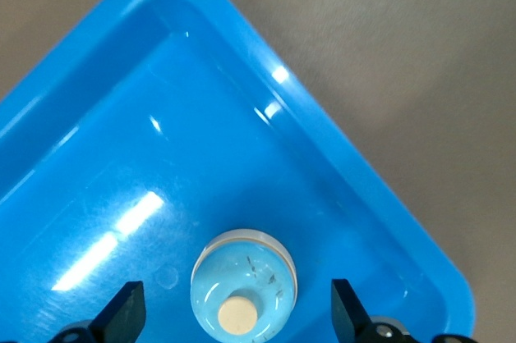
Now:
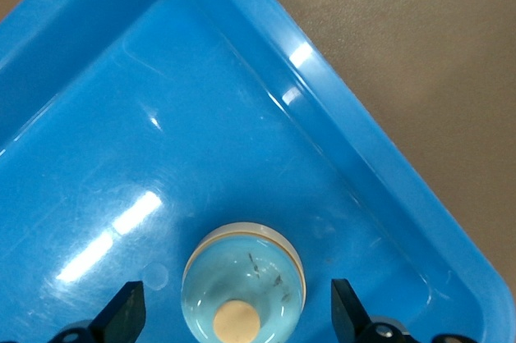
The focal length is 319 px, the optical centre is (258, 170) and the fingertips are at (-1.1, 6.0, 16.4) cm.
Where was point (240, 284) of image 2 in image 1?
[240, 283]
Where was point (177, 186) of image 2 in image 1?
[181, 193]
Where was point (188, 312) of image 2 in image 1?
[197, 307]
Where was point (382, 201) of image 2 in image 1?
[360, 209]
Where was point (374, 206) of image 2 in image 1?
[354, 213]
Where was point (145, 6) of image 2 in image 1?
[156, 43]
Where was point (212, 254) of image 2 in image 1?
[217, 257]
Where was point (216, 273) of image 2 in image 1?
[220, 273]
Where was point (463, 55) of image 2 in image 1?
[430, 82]
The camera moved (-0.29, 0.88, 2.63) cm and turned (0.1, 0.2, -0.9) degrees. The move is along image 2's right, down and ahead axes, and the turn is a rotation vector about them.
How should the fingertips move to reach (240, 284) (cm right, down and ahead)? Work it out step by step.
Same point in image 1: (240, 283)
Lens distortion: small
With the camera's turn undone = (240, 283) rotated by (-0.1, -0.2, 0.9) degrees = (237, 283)
Shift in x = 237 - 240 = -3 px, too small to triangulate
Depth by eye ≈ 14.4 cm
Right of the camera = (x - centre x) · depth / focal length = (240 - 258) · 14.4 / 319 = -0.8 cm
Down from the camera = (y - centre y) · depth / focal length = (284 - 170) · 14.4 / 319 = 5.1 cm
From the fingertips = (right, down, depth) - fingertips = (-0.8, 5.1, 14.4) - (-1.1, 6.0, 16.4) = (0.3, -0.9, -2.0) cm
Between the fingers? yes
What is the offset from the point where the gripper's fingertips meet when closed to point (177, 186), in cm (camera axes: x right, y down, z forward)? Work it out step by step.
Same point in image 1: (181, 193)
Lens distortion: small, but there's too little parallax to triangulate reliably
Depth by eye ≈ 17.3 cm
Right of the camera = (x - centre x) · depth / focal length = (177 - 258) · 17.3 / 319 = -4.4 cm
Down from the camera = (y - centre y) · depth / focal length = (186 - 170) · 17.3 / 319 = 0.9 cm
From the fingertips = (right, down, depth) - fingertips = (-4.4, 0.9, 17.3) - (-1.1, 6.0, 16.4) = (-3.3, -5.1, 0.9) cm
Between the fingers? no
